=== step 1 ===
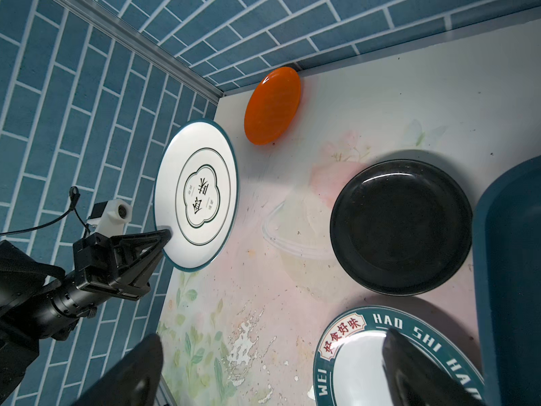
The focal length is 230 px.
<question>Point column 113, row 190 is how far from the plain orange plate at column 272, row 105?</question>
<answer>0.436 metres</answer>
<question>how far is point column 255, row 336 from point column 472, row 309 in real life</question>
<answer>0.307 metres</answer>
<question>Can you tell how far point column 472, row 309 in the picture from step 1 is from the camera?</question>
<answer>0.221 metres</answer>
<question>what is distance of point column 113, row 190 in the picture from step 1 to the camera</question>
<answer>0.568 metres</answer>
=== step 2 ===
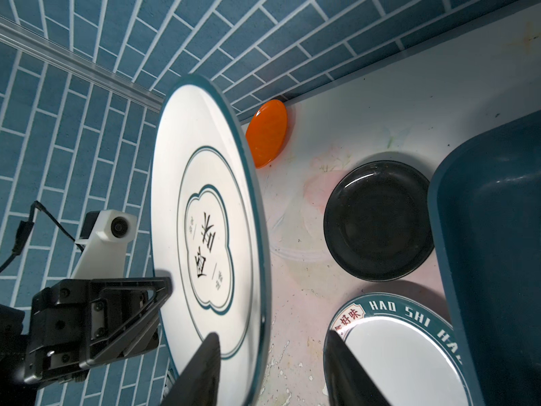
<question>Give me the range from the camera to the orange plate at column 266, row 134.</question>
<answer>0.542 metres</answer>
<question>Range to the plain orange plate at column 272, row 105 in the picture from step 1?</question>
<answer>0.480 metres</answer>
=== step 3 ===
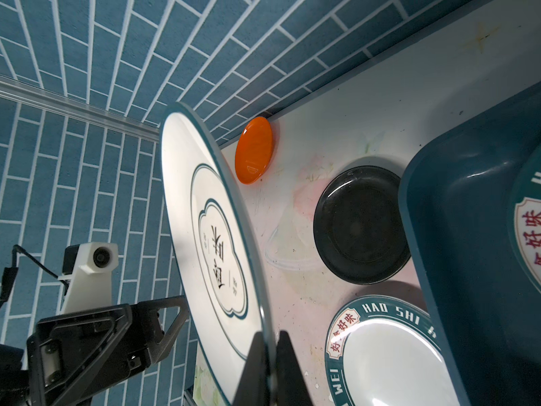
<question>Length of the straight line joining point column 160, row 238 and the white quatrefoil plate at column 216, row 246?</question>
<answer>0.628 metres</answer>
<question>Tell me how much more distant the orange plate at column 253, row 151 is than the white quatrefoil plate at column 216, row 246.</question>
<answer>0.414 metres</answer>
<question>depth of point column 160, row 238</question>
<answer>0.695 metres</answer>
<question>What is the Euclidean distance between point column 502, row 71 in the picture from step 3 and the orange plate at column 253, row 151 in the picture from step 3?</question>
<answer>0.427 metres</answer>
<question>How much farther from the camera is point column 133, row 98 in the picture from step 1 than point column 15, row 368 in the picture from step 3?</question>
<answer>0.369 metres</answer>
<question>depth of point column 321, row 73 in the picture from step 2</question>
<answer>0.450 metres</answer>
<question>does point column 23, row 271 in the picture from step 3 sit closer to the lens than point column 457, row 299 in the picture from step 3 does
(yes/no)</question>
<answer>no</answer>
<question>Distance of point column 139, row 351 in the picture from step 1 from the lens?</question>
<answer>0.076 metres</answer>
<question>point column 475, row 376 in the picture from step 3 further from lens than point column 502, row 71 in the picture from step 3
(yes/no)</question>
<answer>no</answer>
